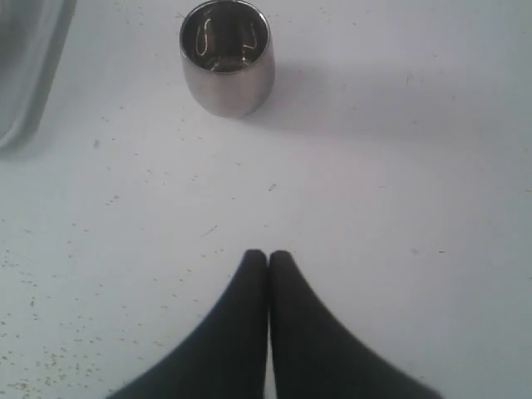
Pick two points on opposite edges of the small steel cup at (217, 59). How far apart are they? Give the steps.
True size ≈ 6.9 cm
Endpoints: (183, 64), (273, 53)
Size in the image = √((273 - 183)² + (64 - 53)²) = 91 px
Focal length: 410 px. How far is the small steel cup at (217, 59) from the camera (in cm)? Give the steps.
Distance = focal length · true size / size in the image = 410 · 6.9 / 91 = 31.1 cm
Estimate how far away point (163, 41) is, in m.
0.399
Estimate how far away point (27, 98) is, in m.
0.373
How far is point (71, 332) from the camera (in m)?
0.305
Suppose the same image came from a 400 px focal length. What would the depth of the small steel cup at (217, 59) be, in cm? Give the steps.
Distance = focal length · true size / size in the image = 400 · 6.9 / 91 = 30.3 cm
